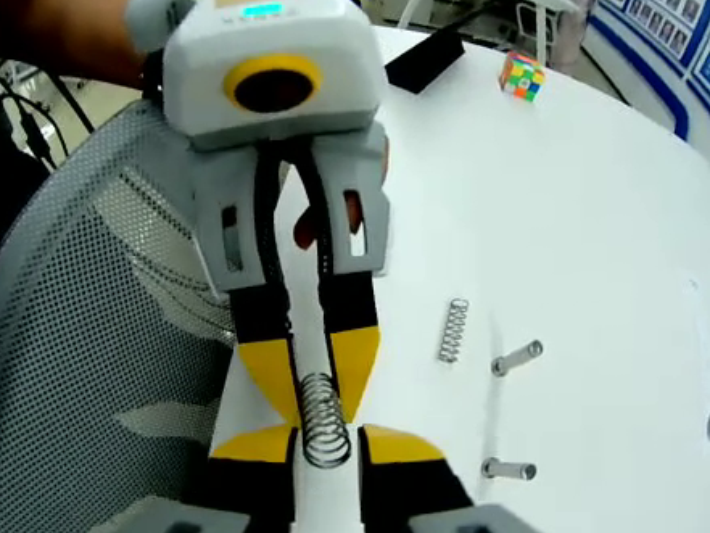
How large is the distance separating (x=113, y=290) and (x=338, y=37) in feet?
0.70

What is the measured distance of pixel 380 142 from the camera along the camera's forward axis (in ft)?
0.44

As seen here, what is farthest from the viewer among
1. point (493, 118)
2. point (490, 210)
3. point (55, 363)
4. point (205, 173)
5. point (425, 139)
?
point (493, 118)

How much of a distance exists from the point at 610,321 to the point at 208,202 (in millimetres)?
370

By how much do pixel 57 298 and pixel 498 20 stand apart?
2.68 m

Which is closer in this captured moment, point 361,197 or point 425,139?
point 361,197

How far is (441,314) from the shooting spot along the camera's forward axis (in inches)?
10.73

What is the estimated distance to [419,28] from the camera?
2102mm

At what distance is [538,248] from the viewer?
1.025 feet

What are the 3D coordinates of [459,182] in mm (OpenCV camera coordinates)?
(113, -89, 345)

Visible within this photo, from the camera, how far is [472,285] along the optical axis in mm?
287

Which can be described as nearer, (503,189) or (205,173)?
(205,173)

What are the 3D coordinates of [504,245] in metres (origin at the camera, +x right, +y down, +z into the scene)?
(0.147, -0.020, 0.311)

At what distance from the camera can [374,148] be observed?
13.3cm

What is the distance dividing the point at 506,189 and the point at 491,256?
9.8 centimetres

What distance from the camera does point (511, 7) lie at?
1.56m

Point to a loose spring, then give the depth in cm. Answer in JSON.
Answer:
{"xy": [453, 329], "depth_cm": 26.4}

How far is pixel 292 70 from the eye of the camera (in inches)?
3.02
